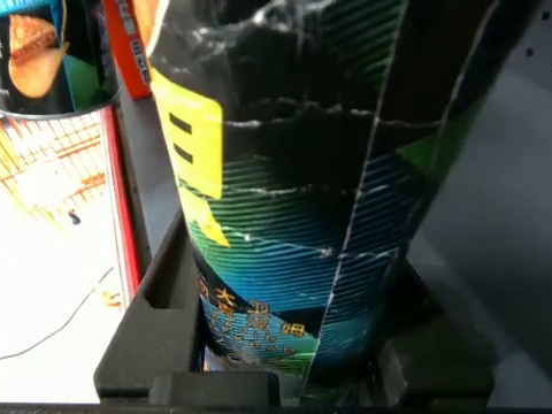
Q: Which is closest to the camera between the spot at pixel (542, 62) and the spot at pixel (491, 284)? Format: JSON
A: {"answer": "spot at pixel (491, 284)"}
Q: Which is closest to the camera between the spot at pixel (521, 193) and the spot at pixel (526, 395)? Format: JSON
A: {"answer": "spot at pixel (526, 395)"}
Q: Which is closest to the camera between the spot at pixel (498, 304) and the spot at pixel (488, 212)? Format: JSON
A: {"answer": "spot at pixel (498, 304)"}
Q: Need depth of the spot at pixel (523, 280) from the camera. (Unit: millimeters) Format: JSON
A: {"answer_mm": 193}
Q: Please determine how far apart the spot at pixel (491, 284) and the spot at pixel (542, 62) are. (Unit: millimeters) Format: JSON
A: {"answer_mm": 167}
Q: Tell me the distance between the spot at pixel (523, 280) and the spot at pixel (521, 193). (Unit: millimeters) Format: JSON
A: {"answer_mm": 59}
